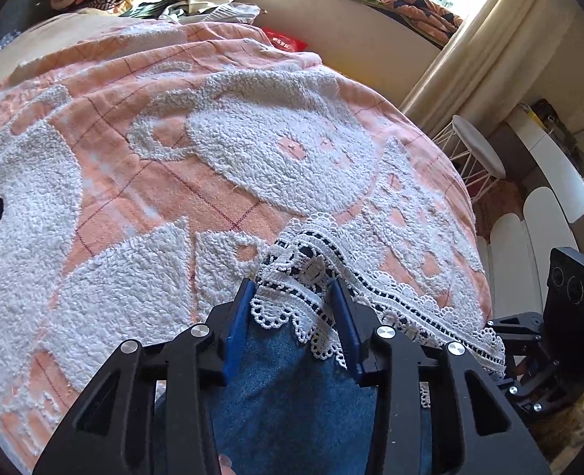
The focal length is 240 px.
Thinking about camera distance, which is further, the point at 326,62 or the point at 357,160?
the point at 326,62

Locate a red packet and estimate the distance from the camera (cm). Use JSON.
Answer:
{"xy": [282, 42], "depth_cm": 119.0}

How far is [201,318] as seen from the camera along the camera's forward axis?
10.0 cm

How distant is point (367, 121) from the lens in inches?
8.96

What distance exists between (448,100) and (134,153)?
137.8cm

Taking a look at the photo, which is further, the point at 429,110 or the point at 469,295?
the point at 429,110

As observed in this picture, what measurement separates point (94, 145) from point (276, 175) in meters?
0.130

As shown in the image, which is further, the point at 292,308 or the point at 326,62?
the point at 326,62

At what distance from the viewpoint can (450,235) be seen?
0.193 metres

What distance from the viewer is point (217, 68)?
0.193 meters

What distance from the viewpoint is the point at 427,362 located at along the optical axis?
0.062 metres

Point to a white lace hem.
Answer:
[312, 268]

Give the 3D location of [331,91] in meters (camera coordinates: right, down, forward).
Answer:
(0.040, -0.148, 0.212)

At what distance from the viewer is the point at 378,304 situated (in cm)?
13.0

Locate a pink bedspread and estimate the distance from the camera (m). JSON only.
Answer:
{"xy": [173, 94], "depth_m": 0.148}

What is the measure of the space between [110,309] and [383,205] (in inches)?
7.23

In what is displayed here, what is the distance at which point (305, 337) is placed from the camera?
0.109m

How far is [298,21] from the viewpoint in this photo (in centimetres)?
110.9

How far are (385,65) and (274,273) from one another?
155.6 cm

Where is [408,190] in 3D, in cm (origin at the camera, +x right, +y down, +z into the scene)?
(10.6, -4.2, 20.0)

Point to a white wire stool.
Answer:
[477, 150]
